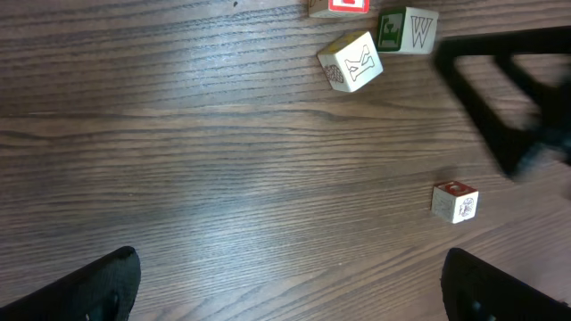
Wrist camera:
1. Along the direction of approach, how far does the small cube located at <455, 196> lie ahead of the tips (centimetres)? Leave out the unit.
16.6
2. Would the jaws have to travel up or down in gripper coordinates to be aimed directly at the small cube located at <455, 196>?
down
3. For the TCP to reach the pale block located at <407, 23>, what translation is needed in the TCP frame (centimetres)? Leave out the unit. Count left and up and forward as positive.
-8.5, 7.0, 15.2
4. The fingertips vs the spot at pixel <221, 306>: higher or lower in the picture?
Higher
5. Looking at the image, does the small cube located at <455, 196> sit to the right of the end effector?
Yes
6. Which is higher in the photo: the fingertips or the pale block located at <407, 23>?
The pale block located at <407, 23>
